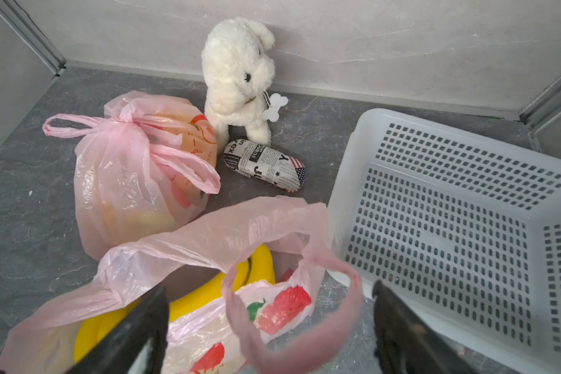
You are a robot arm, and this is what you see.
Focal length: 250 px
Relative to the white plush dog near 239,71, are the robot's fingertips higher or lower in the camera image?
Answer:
lower
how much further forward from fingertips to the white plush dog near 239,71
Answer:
30.1 cm
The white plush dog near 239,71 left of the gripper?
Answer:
yes
